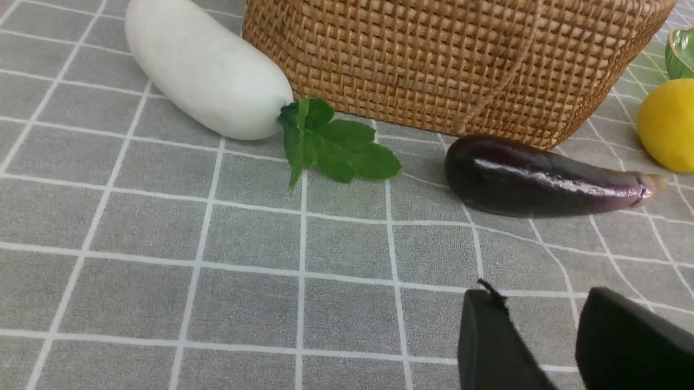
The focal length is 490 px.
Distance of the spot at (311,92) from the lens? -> 31.1 cm.
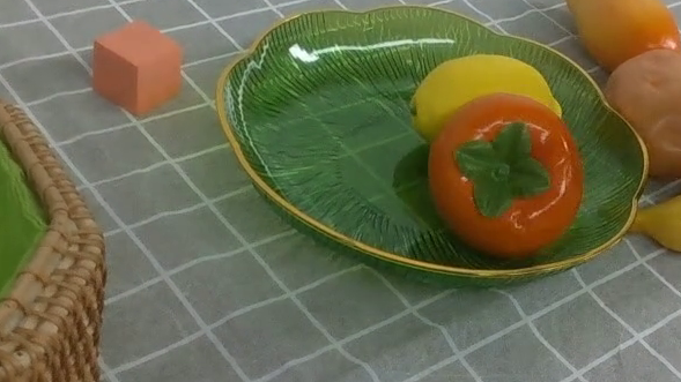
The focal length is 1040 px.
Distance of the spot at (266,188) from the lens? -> 56.3 cm.
